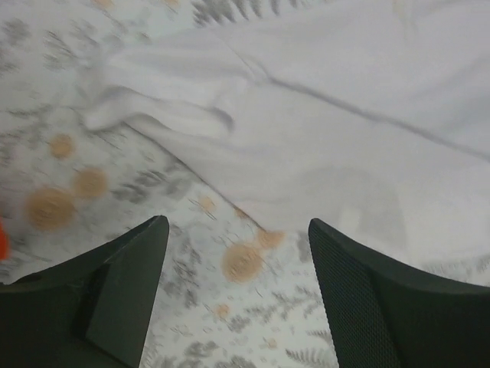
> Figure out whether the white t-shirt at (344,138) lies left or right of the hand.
Right.
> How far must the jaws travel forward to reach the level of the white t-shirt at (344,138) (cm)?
15.8 cm.
